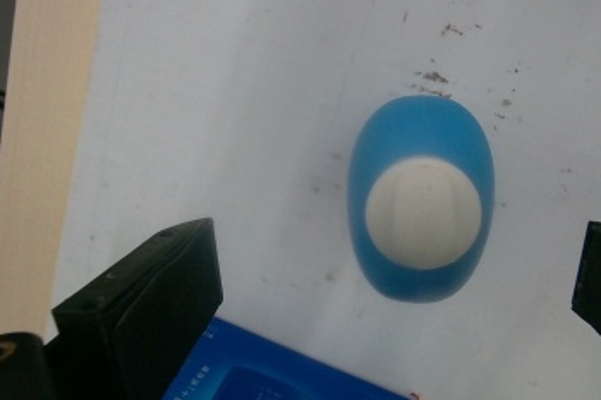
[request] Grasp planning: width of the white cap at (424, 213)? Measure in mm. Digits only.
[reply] 32
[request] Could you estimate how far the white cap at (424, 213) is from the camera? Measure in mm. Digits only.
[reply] 97
